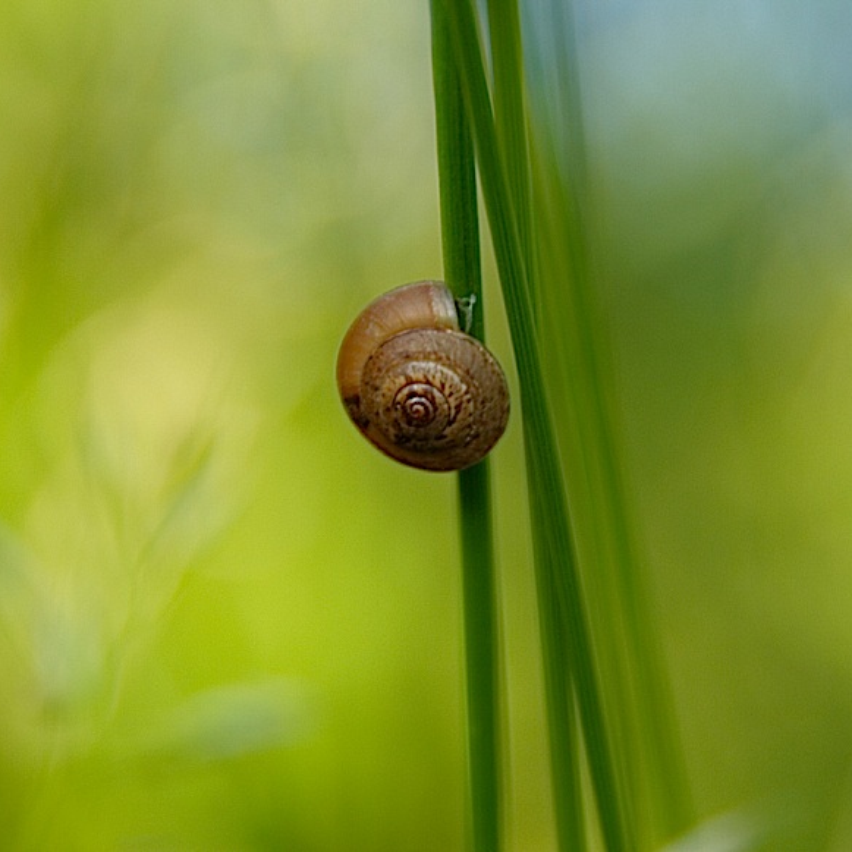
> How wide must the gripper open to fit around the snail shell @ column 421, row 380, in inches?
0.5 inches.
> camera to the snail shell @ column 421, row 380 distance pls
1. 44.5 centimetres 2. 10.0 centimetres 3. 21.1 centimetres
2
